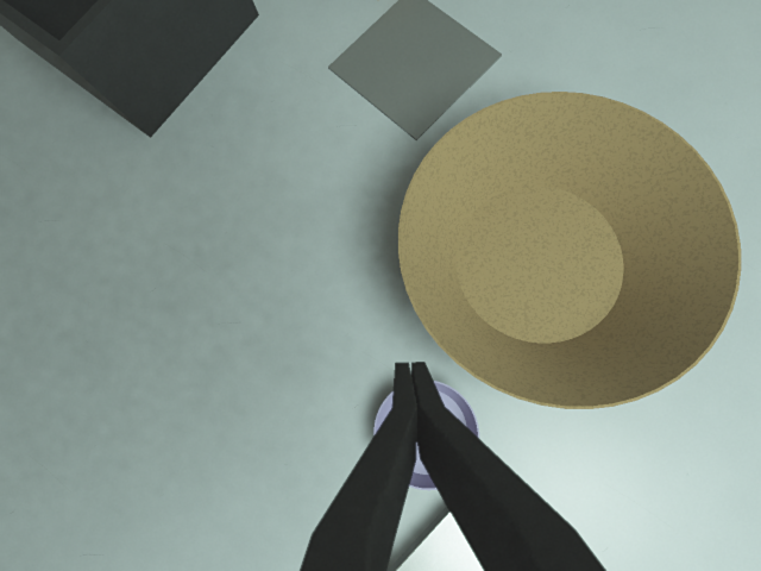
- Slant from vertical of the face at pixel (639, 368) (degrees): 36 deg
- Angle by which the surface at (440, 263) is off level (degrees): 54 deg
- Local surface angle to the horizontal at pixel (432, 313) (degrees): 54 deg
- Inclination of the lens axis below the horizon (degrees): 77 deg
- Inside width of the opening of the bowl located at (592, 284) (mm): 179 millimeters
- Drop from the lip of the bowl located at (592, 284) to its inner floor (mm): 49 millimeters
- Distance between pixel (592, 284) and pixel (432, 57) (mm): 205 millimeters
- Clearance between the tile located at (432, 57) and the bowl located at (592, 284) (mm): 58 millimeters
